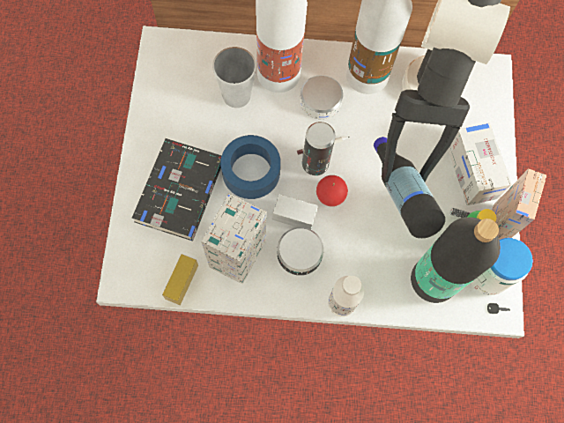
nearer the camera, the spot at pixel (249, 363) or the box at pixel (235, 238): the box at pixel (235, 238)
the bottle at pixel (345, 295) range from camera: 4ft
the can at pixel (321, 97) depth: 4ft
